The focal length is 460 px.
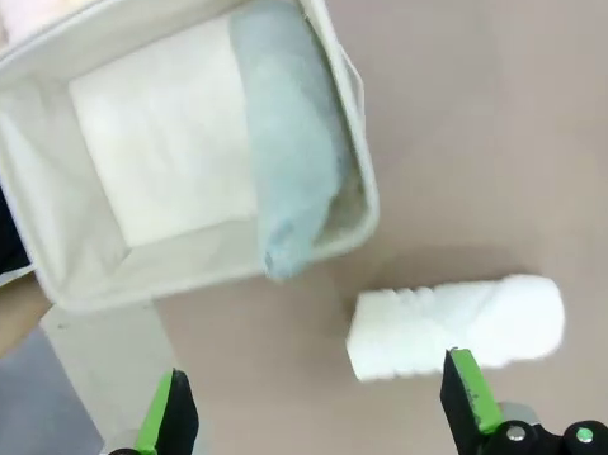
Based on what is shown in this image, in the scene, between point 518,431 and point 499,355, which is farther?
point 499,355

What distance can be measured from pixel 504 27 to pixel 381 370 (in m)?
0.37

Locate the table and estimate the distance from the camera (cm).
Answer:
(499, 123), 44.4 cm

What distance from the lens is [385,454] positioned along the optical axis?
536 millimetres

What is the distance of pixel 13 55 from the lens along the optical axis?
0.992 feet

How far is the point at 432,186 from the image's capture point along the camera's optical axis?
0.46 m

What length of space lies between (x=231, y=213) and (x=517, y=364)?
1.294 feet

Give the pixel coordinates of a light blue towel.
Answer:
(290, 161)

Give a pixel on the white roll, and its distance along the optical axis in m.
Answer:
(455, 328), 0.420 m

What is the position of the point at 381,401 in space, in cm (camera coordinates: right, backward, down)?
(9.5, -51.4, 20.4)

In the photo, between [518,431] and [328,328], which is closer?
[518,431]

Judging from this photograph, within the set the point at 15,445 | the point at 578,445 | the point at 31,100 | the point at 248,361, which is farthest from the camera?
the point at 15,445

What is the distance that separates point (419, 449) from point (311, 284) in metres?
0.28

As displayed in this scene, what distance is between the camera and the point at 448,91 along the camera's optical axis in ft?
1.42

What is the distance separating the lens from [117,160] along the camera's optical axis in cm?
41.8

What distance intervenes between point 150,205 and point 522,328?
38.8 cm

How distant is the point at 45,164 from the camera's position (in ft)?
1.22

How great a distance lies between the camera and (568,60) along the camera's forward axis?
43.1 cm

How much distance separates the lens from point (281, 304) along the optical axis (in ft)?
1.55

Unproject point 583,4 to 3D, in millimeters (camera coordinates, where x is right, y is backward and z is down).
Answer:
(321, -412, -253)
